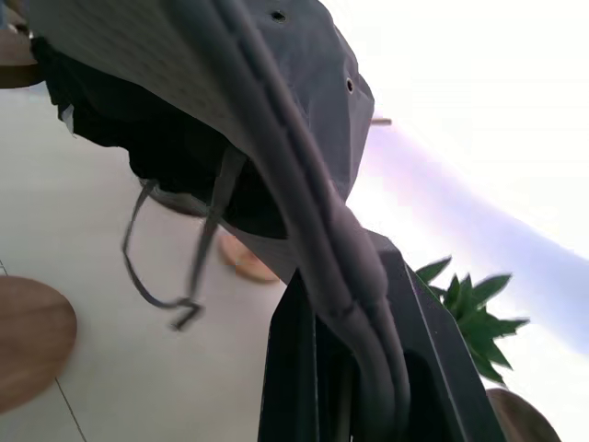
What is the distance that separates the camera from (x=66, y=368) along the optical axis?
1.109 feet

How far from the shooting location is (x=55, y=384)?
32.3 centimetres

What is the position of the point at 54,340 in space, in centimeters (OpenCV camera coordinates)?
(-23.1, 11.7, 35.2)

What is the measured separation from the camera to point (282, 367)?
0.061 meters

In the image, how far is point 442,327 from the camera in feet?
0.212

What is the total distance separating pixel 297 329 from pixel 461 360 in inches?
1.11

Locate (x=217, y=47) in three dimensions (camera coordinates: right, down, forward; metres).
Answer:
(-0.011, -0.026, 0.055)

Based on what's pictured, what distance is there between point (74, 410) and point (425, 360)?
365 mm

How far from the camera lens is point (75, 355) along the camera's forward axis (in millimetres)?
352

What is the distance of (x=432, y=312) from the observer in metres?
0.067

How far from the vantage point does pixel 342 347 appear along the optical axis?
0.064 m

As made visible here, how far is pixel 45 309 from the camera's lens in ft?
1.217

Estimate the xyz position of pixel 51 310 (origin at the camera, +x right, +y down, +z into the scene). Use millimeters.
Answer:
(-247, 94, 373)

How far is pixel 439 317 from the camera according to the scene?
66 millimetres
